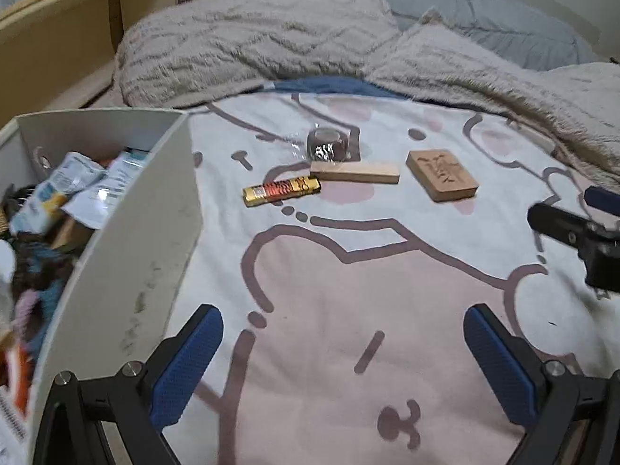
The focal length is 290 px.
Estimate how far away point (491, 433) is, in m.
0.141
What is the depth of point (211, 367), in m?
0.166
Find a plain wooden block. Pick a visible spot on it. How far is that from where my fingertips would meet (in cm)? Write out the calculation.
Where the fingertips would meet: pixel (339, 301), depth ≈ 13.1 cm
Plain wooden block: pixel (354, 172), depth ≈ 30.6 cm
Ahead = object depth - fingertip depth = 30.6 - 13.1 = 17.5 cm
Right of the fingertips ≈ 1.6 cm
Down from the fingertips ≈ -9.1 cm
Distance = √(ahead² + right² + down²) = √(17.5² + 1.6² + (-9.1)²) = 19.8 cm
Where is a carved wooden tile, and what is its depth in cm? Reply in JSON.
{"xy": [441, 175], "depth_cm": 30.8}
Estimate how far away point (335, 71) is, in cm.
51.6
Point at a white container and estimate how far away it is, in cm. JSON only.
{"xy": [156, 231], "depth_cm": 15.8}
